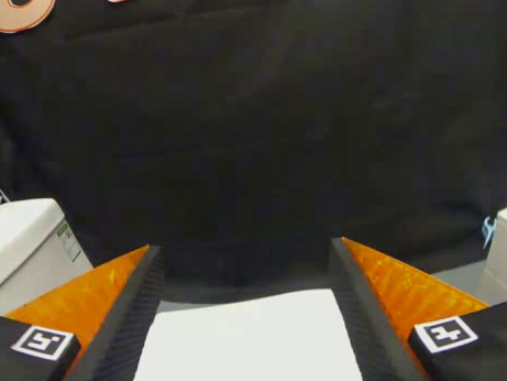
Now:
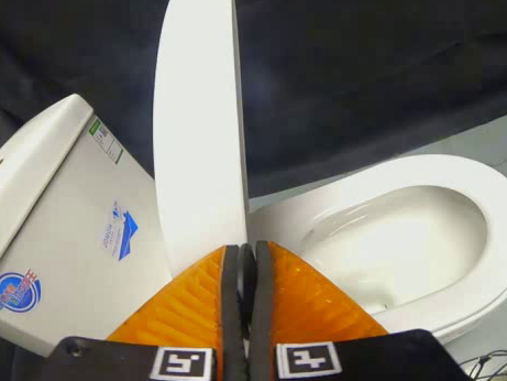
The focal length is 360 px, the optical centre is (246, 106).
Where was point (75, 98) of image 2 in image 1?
[51, 203]
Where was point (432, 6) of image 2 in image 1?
[392, 171]
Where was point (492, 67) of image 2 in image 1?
[441, 229]
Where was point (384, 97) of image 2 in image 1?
[326, 245]
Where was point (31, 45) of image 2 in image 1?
[22, 120]
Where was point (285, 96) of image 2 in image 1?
[234, 228]
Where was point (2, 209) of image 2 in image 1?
out of view
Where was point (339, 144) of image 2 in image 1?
[274, 278]
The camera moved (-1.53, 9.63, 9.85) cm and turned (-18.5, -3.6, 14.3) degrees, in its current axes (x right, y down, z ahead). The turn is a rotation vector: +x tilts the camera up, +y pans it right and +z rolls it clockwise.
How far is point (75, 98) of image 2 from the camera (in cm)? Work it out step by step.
In image 1: (51, 203)
Lens distortion: too large to triangulate
Estimated depth ≈ 44.7 cm
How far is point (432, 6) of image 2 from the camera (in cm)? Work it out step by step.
In image 1: (392, 171)
Lens distortion: too large to triangulate
Estimated depth ≈ 85.5 cm
